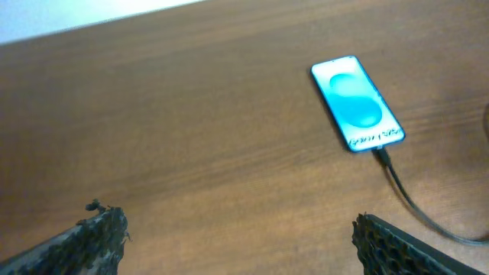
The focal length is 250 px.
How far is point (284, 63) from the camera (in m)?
0.418
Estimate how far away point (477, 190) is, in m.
0.285
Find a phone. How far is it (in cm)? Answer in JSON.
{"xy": [369, 125], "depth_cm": 33.2}
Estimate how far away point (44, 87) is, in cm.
45.1
